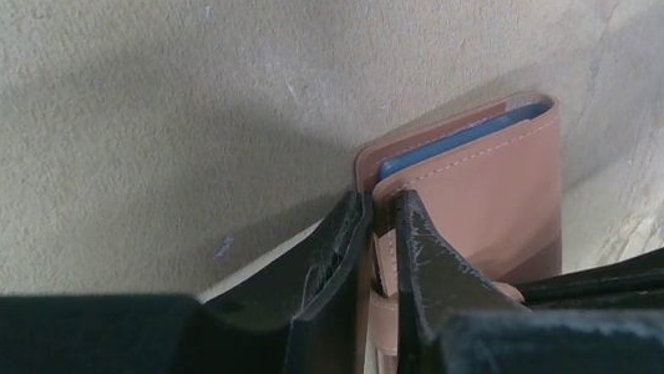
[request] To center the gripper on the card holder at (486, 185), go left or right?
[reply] Right.
